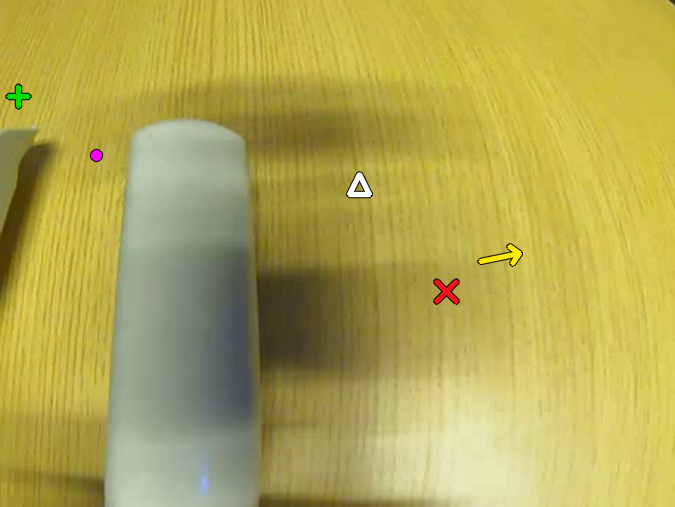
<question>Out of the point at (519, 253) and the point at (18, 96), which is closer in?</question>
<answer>The nearer to the camera, of the point at (519, 253) and the point at (18, 96), is the point at (519, 253).</answer>
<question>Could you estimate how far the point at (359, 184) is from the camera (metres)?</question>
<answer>Relative to the camera, the point at (359, 184) sits at a depth of 0.174 meters.</answer>
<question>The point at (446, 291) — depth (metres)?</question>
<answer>The range from the camera to the point at (446, 291) is 0.160 meters.</answer>
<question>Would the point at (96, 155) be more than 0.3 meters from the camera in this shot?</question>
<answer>no</answer>
